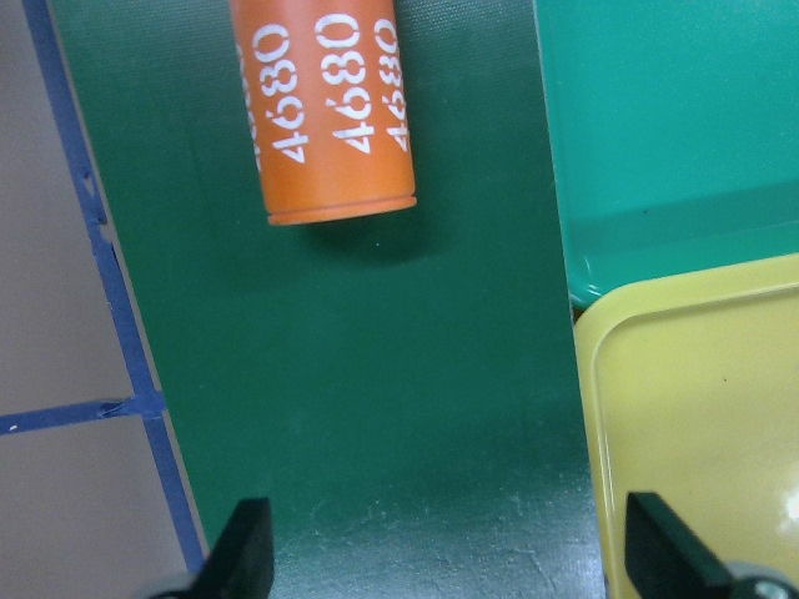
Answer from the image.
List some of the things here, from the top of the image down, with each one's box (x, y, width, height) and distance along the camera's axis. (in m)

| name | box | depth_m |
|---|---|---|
| orange can | [231, 0, 185, 225] | 0.148 |
| green tray | [537, 0, 262, 306] | 0.259 |
| yellow tray | [576, 255, 223, 344] | 0.286 |

